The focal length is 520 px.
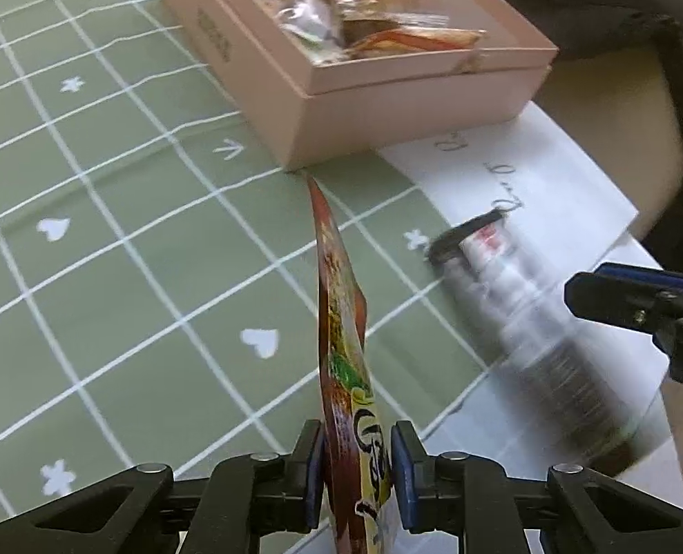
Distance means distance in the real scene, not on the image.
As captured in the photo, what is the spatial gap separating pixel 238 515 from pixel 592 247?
299 millimetres

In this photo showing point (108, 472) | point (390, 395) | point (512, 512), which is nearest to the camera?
point (512, 512)

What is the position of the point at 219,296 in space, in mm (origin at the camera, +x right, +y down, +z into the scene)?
(-52, 8, 215)

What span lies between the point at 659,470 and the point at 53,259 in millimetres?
323

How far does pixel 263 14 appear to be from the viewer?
23.1 centimetres

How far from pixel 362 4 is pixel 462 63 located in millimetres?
72

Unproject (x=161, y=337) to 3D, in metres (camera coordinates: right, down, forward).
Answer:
(-0.072, 0.023, 0.198)

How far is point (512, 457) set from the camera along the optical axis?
21.3 centimetres

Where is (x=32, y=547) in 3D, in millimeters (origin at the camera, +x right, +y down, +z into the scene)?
(-46, 39, 59)

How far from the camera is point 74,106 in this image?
0.251 metres

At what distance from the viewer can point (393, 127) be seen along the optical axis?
0.283 meters

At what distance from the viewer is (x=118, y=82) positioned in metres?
0.269

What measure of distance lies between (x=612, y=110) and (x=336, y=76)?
0.515m

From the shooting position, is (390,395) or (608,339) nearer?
(390,395)

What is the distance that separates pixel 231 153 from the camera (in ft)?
0.854

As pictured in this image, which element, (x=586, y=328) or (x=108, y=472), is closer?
(x=108, y=472)

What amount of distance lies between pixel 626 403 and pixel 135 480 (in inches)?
10.16

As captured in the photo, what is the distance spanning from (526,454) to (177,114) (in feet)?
0.818

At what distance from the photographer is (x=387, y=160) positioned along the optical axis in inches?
11.38

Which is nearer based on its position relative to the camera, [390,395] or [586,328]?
[390,395]

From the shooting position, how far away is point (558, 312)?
0.880ft

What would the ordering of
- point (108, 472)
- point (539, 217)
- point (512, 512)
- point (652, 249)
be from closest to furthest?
1. point (512, 512)
2. point (108, 472)
3. point (539, 217)
4. point (652, 249)

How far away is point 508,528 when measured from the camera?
7.1cm
